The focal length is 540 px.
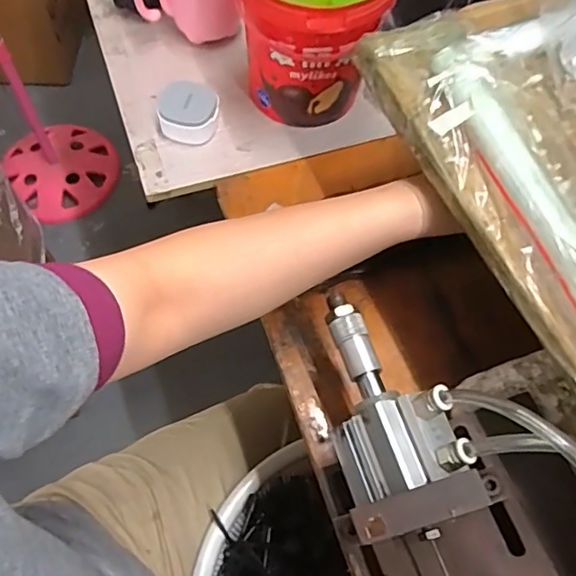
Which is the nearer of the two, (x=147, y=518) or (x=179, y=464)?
(x=147, y=518)

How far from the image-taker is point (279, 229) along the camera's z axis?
35.4 centimetres

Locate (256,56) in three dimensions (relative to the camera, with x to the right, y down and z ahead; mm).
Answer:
(-30, -202, 498)

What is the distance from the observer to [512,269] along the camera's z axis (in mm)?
313

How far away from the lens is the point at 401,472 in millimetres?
296

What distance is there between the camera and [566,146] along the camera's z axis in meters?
0.351

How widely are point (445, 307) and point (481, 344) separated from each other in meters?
0.041

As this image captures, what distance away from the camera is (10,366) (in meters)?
0.214

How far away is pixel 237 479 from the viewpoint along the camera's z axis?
1.796 feet

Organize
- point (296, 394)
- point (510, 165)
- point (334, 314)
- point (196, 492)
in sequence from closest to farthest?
1. point (510, 165)
2. point (334, 314)
3. point (296, 394)
4. point (196, 492)

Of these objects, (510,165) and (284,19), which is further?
(284,19)

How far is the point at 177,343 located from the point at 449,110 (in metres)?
0.225

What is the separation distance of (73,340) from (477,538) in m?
0.268

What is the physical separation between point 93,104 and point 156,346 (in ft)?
4.866

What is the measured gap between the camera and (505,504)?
1.104 ft

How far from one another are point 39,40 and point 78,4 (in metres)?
0.146

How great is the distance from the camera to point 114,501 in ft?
1.616

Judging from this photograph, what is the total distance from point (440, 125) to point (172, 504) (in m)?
0.403

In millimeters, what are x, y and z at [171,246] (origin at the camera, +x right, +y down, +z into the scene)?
(-74, -25, 339)

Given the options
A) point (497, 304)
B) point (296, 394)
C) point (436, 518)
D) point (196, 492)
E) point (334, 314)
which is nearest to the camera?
point (436, 518)

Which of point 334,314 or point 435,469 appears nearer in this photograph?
point 435,469

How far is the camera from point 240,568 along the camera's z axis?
19.77 inches

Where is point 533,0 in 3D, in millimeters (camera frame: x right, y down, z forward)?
(170, -199, 414)
